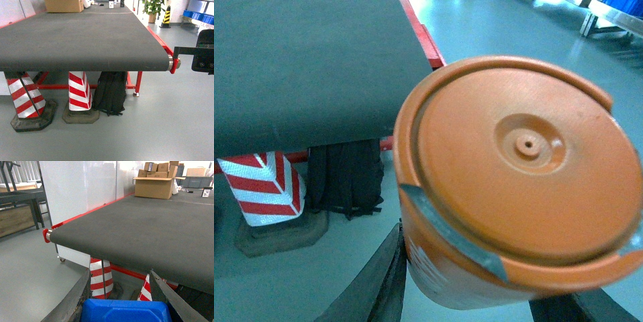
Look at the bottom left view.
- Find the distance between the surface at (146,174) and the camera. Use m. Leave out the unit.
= 1.669
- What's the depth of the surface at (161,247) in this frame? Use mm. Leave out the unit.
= 640
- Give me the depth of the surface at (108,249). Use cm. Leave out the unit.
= 65.6
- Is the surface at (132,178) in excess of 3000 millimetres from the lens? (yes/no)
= no
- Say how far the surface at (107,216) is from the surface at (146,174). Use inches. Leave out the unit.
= 40.2
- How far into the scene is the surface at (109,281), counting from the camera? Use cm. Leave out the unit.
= 116.6
